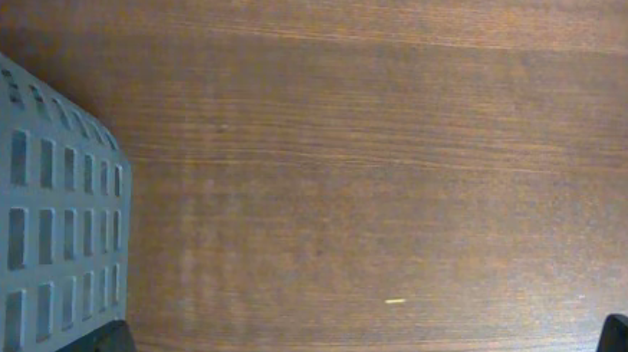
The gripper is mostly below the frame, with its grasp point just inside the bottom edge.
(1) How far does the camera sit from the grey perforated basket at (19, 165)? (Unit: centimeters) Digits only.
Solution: 20
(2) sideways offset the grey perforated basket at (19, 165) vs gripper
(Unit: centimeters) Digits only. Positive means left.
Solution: +15
